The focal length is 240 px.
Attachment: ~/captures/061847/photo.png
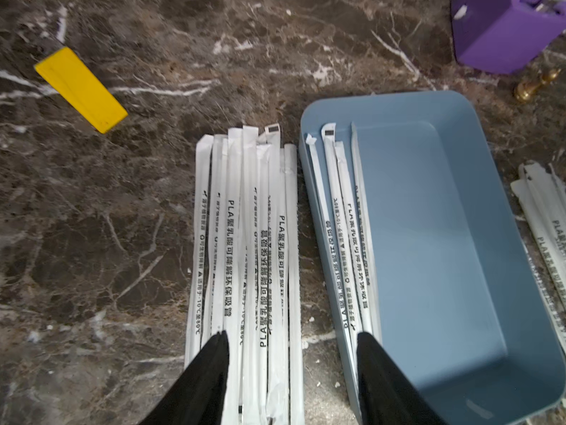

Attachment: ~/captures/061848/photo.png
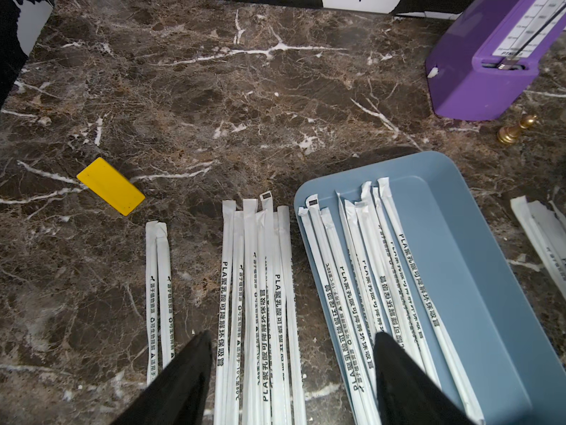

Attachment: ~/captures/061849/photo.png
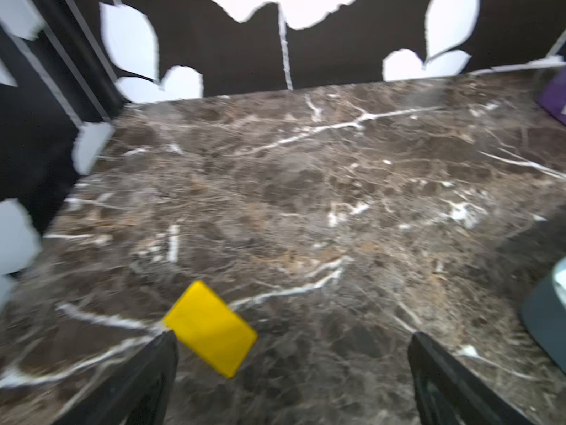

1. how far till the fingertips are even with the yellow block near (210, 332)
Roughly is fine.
4 centimetres
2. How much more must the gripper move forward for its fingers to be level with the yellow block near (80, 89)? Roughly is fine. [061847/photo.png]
16 centimetres
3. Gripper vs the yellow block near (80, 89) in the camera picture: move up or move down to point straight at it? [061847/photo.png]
Up
